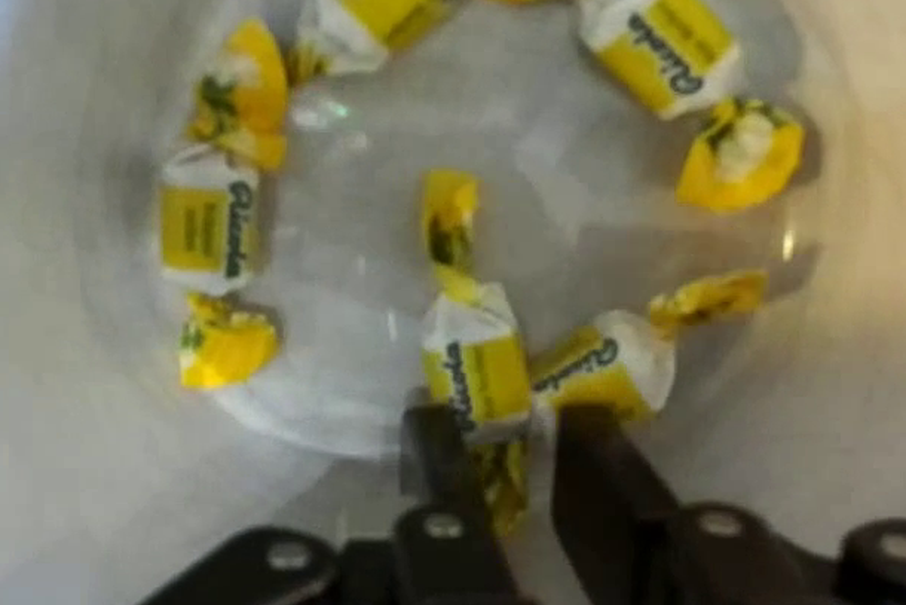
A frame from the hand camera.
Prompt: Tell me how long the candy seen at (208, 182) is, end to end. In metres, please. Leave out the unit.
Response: 0.021

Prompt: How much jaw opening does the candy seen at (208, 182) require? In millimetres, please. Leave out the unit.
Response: 14

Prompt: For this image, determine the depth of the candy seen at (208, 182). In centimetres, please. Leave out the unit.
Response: 15.7

